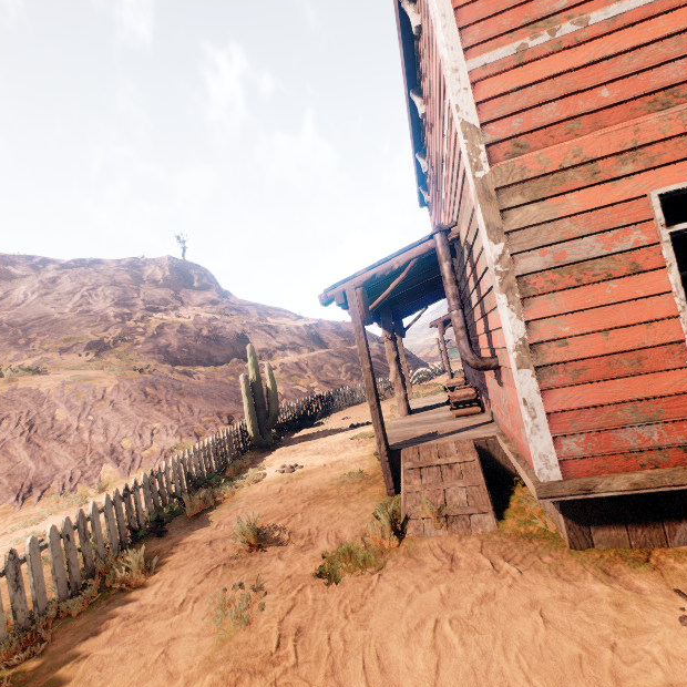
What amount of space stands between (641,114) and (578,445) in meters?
2.95

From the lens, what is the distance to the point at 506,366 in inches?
147

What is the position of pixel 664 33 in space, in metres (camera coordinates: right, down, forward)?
(2.75, -2.65, 3.03)

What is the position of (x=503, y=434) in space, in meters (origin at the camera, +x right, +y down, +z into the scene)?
(2.26, 1.29, 4.97)

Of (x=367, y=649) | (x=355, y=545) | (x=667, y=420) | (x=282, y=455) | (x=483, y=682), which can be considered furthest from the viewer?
(x=282, y=455)

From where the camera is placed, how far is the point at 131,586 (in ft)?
13.9

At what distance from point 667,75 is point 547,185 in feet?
4.10

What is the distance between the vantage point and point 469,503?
4264 millimetres

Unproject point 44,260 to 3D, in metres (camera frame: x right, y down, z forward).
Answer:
(-32.14, -8.87, 38.44)

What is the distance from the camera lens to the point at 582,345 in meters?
3.16

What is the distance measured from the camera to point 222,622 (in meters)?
3.18

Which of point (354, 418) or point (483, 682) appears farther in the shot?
point (354, 418)

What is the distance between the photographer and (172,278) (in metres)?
43.0

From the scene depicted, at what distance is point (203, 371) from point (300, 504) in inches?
702

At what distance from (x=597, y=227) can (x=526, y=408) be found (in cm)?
172

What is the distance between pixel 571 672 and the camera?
227 centimetres

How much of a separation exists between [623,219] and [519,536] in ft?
10.5

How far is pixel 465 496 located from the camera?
172 inches

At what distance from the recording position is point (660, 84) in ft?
9.94

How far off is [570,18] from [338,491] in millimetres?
6544

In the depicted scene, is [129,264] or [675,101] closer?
[675,101]

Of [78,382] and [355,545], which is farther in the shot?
[78,382]

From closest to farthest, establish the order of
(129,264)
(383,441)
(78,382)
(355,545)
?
(355,545) < (383,441) < (78,382) < (129,264)
